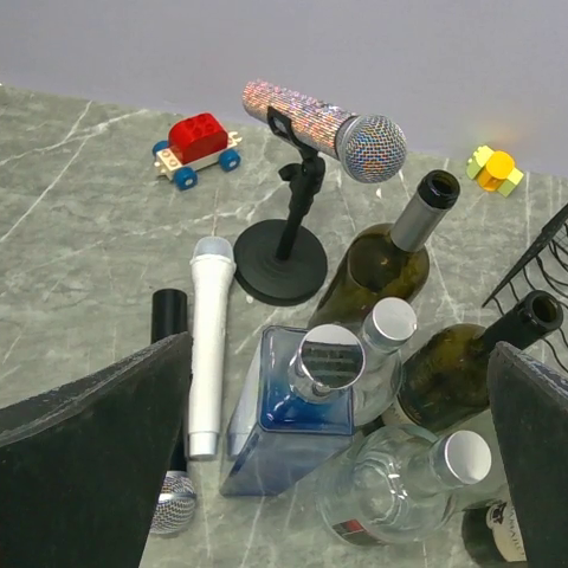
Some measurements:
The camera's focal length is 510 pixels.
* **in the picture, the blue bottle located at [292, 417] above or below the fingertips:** below
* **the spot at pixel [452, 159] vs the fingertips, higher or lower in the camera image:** higher
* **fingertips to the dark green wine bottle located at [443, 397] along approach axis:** 4 in
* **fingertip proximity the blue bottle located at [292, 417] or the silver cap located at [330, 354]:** the silver cap
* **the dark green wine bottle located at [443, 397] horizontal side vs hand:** right
